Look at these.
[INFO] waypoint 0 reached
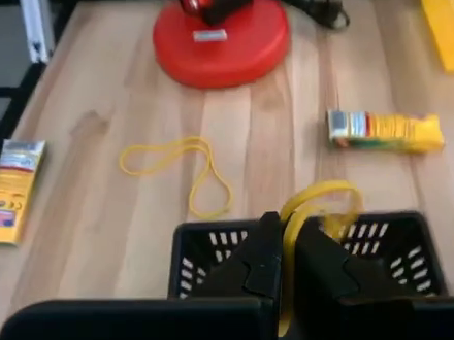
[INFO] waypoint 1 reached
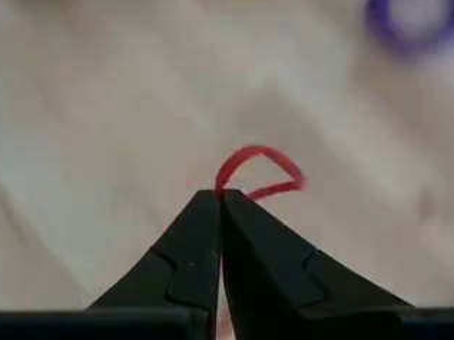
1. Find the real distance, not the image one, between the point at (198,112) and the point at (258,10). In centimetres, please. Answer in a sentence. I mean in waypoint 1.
Measured in 3D, the distance from the point at (198,112) to the point at (258,10) is 6.3 centimeters.
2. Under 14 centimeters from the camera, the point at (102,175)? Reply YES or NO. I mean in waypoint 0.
NO
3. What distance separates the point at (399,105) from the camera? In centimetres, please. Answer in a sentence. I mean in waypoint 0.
The camera's distance to the point at (399,105) comes out to 30.4 centimeters.
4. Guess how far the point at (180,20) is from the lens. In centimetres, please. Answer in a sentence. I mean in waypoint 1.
The camera sees the point at (180,20) at a depth of 23.8 centimeters.
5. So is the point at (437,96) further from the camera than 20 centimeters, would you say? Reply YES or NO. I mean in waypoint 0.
YES
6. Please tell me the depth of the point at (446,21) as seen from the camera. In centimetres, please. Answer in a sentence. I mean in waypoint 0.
The camera's distance to the point at (446,21) comes out to 30.4 centimeters.
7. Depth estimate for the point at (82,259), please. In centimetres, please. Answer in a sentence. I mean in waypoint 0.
The z-distance from the camera to the point at (82,259) is 27.1 centimeters.
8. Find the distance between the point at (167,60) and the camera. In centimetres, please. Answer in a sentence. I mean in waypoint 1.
The z-distance from the camera to the point at (167,60) is 23.5 centimeters.
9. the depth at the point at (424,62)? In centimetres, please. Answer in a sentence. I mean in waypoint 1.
The camera sees the point at (424,62) at a depth of 24.2 centimeters.
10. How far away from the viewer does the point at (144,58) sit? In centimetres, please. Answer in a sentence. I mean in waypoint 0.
The range from the camera to the point at (144,58) is 38.3 centimeters.
